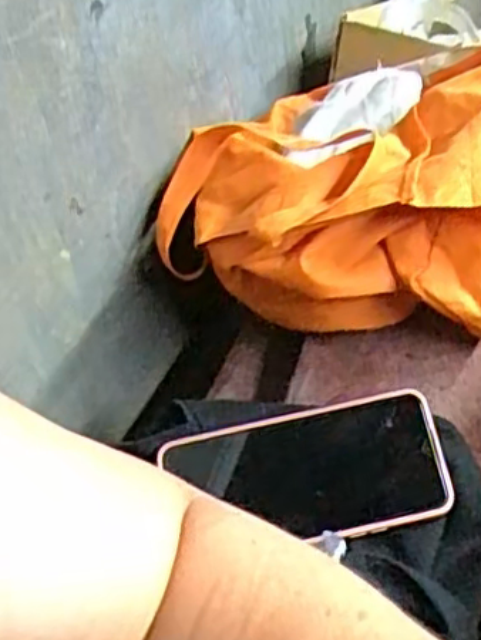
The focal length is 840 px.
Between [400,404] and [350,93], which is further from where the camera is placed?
[350,93]

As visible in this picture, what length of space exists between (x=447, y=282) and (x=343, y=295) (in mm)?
68

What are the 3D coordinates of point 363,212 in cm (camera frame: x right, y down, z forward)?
(7.6, -6.6, 51.5)

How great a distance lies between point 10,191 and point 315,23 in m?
0.399

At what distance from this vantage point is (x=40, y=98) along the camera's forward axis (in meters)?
0.543

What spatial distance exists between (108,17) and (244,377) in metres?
0.276

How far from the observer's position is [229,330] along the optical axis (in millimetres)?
730

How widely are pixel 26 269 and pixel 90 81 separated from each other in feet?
0.432

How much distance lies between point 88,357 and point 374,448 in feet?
0.888

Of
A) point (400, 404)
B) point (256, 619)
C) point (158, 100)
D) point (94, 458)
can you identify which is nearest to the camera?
point (256, 619)

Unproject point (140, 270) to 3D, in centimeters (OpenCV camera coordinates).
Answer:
(-7.9, -3.9, 67.5)

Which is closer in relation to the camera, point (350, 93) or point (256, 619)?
point (256, 619)

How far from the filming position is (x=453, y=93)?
55.8cm

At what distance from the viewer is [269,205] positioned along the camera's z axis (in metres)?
0.545

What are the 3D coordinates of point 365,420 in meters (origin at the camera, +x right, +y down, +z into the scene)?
(0.075, 0.060, 0.501)

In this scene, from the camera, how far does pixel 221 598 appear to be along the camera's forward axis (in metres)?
0.263

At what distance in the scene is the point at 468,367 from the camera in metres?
0.575

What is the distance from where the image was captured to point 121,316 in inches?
27.04

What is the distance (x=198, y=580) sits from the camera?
271mm

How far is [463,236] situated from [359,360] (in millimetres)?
115

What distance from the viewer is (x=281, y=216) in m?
0.529

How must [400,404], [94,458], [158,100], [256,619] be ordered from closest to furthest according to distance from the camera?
[256,619]
[94,458]
[400,404]
[158,100]

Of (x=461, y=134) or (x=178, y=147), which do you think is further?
(x=178, y=147)
